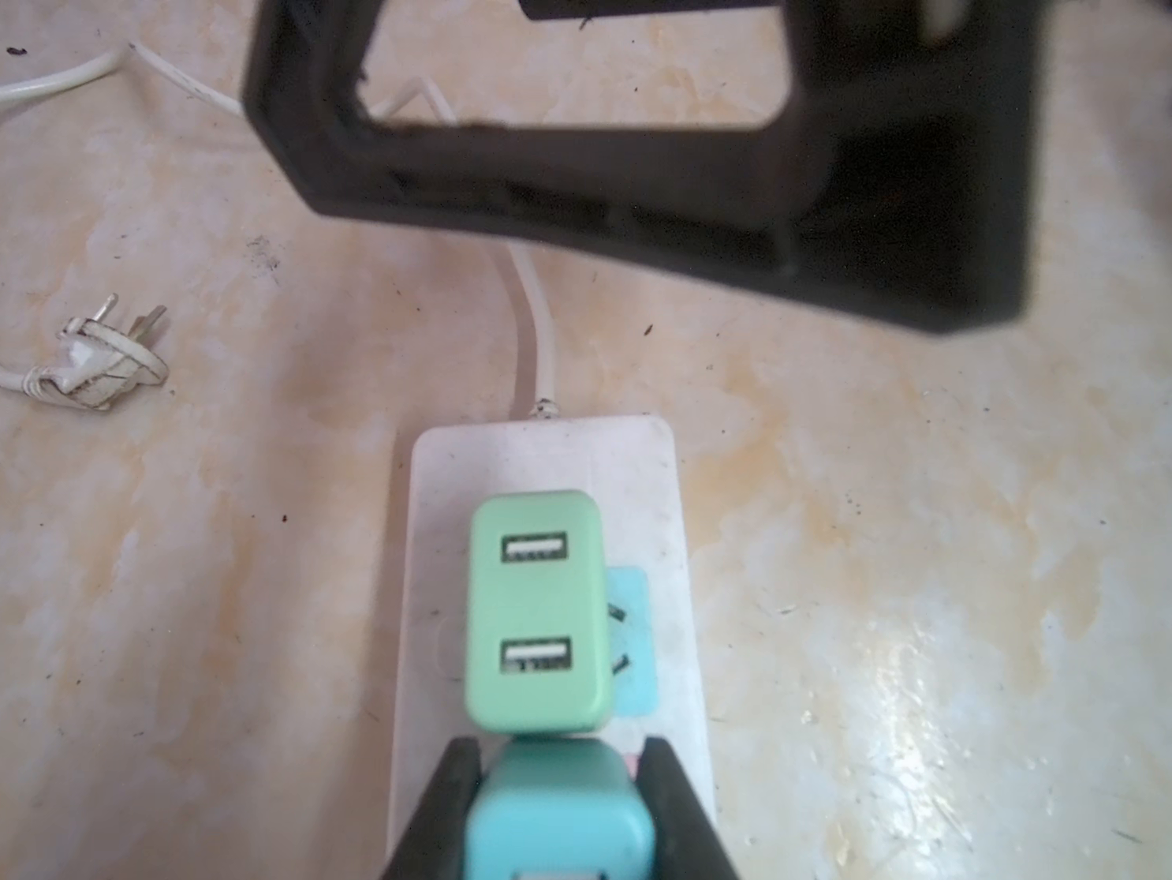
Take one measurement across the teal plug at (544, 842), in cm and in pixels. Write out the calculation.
Physical size ≈ 2.5 cm
Edges: (464, 842), (654, 842)
Size in the image = 654 - 464 = 190 px
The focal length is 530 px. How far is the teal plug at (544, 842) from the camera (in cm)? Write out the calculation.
Distance = focal length * physical size / size in the image = 530 * 2.5 / 190 = 7.0 cm
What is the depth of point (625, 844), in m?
0.071
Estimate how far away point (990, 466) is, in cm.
17.4
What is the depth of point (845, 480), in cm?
17.6
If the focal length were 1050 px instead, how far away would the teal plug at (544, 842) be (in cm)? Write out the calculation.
Distance = focal length * physical size / size in the image = 1050 * 2.5 / 190 = 13.8 cm
